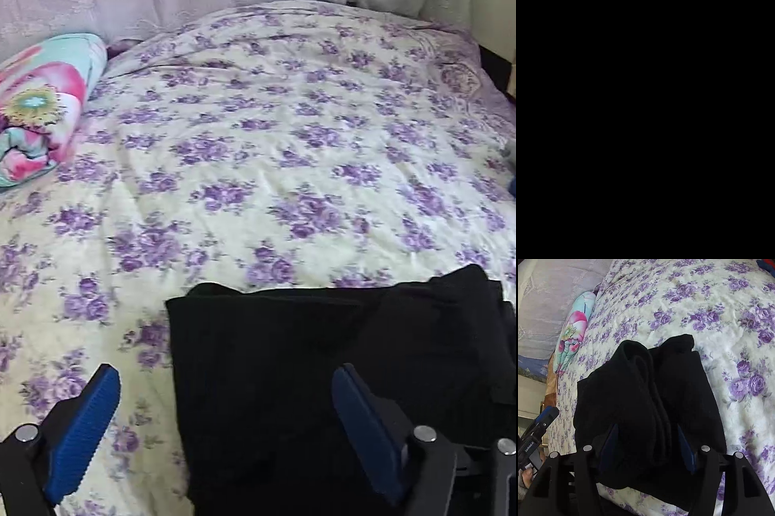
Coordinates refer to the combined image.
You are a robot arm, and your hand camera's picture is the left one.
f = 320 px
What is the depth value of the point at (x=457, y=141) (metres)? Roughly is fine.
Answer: Roughly 0.46 metres.
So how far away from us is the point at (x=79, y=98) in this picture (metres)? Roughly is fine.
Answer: Somewhere near 0.38 metres.
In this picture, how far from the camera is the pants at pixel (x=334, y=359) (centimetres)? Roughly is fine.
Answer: About 19 centimetres from the camera.
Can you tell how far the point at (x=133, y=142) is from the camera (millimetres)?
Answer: Approximately 390 millimetres.
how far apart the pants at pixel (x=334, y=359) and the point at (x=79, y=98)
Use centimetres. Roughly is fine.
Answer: I'd say 48 centimetres.
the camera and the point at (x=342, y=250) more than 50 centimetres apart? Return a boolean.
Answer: false
